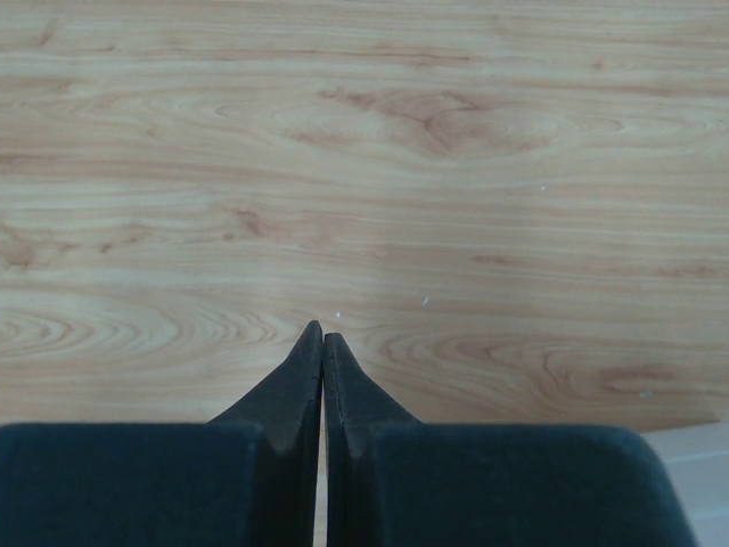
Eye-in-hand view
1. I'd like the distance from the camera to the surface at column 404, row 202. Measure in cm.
37.8
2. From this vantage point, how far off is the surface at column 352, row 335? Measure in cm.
35.8
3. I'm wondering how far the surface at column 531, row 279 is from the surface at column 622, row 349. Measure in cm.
7.9
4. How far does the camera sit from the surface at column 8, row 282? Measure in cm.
35.9
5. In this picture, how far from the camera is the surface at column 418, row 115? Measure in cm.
39.2
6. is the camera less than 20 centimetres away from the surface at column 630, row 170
No.
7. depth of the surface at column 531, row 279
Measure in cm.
36.8
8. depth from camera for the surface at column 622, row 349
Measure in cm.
36.0
